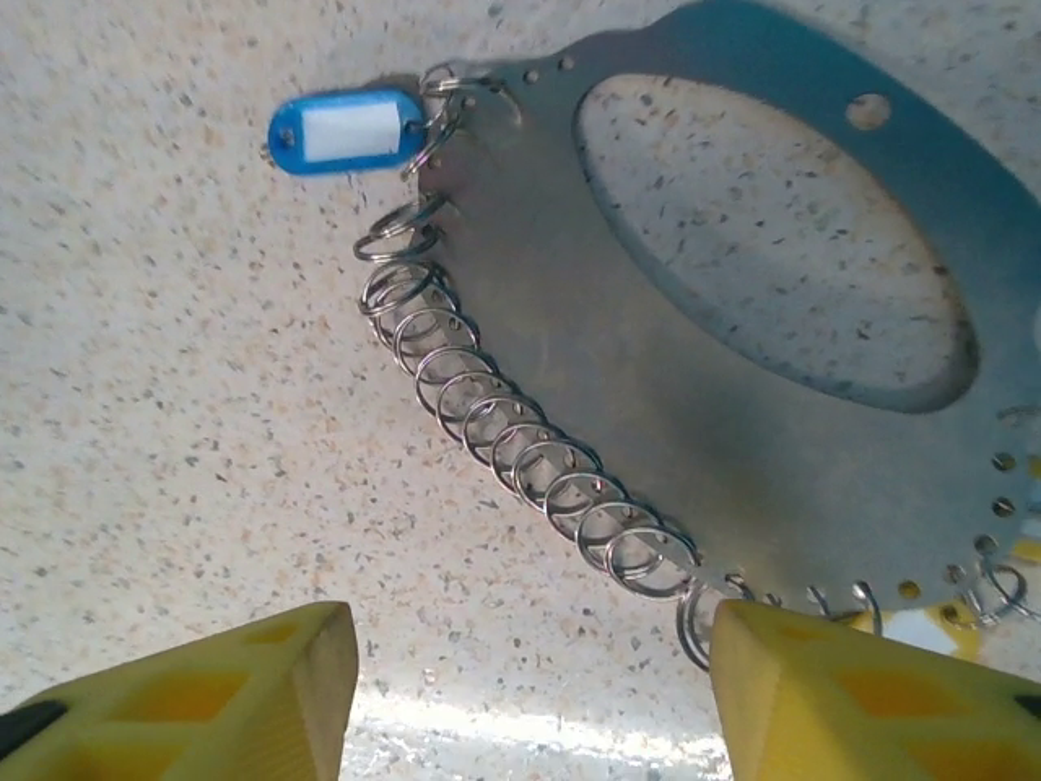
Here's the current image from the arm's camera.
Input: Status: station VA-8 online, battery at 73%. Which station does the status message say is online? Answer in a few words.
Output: Station VA-8
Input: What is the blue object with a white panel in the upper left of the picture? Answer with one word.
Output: Tag
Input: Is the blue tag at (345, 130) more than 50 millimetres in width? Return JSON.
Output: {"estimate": false}
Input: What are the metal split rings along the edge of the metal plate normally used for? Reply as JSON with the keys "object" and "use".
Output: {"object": "split rings", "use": "holding keys or tags together"}
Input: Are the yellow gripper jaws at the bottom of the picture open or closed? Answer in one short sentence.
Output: The yellow gripper jaws are open.
